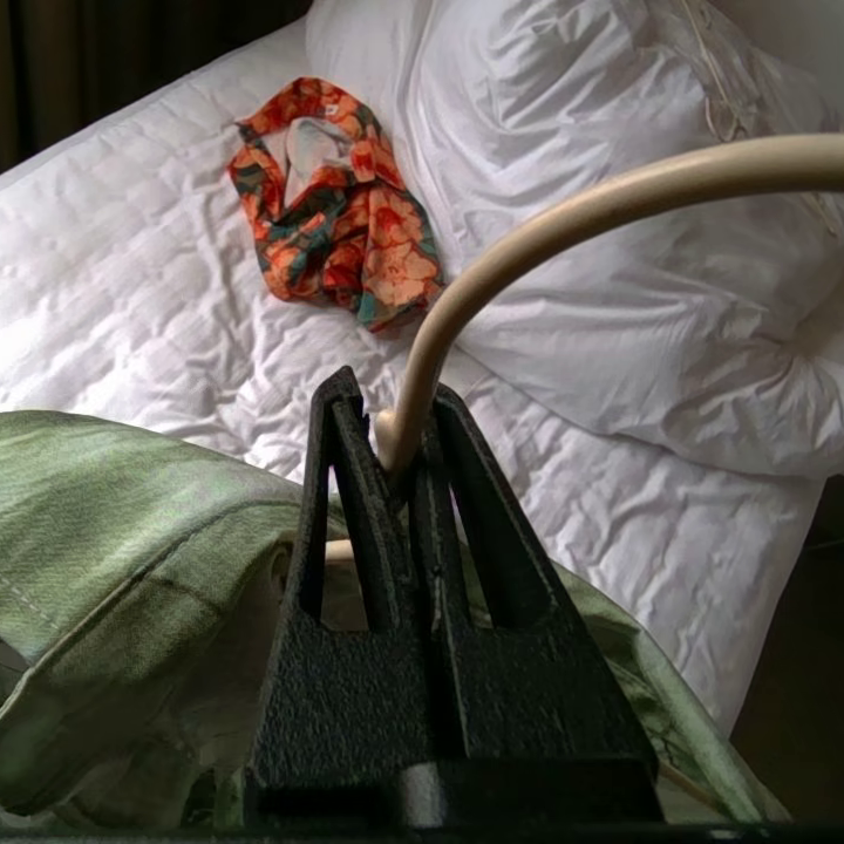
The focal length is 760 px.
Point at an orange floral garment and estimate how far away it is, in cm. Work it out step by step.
Position in the image: (344, 238)
Opposite edges: (254, 234), (402, 182)
Apparent span = √((402 − 254)² + (234 − 182)²) = 157 px
Real span ≈ 22.2 cm
Distance = focal length × real span / apparent span = 760 × 22.2 / 157 = 107.5 cm
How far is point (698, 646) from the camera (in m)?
0.910
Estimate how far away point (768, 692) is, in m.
1.639
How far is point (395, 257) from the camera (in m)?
1.007
